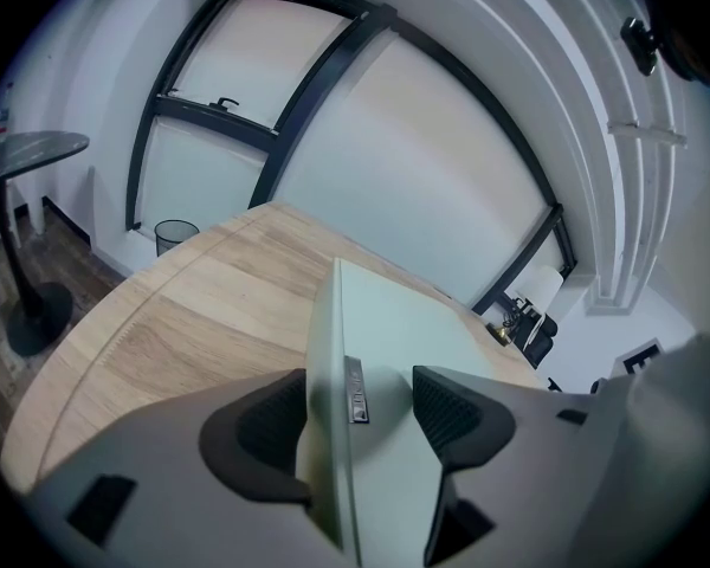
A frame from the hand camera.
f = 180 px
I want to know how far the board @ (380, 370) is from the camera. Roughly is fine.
Roughly 0.10 m

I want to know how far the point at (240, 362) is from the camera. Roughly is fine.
Roughly 0.11 m

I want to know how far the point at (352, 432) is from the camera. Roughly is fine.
Roughly 0.06 m

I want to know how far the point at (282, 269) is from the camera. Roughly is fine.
Roughly 0.23 m

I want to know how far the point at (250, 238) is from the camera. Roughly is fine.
Roughly 0.24 m

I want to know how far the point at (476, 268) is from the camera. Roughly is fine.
Roughly 1.05 m

